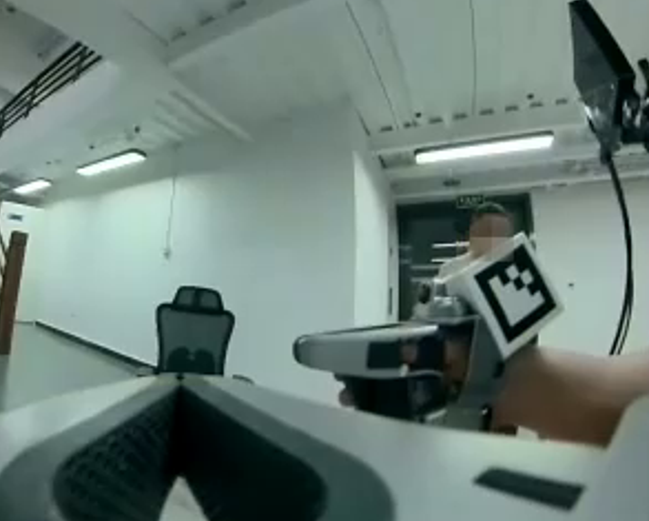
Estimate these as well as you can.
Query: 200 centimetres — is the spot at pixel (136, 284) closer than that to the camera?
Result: no
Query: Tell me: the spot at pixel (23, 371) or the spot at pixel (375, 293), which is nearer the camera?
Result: the spot at pixel (23, 371)
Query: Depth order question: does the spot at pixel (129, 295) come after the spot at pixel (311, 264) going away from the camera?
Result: yes
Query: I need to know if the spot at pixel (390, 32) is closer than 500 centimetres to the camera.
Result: yes
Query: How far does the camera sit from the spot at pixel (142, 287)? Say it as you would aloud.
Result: three hundred twenty-eight centimetres
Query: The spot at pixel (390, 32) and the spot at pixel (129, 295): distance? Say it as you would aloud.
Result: three hundred fifty-four centimetres
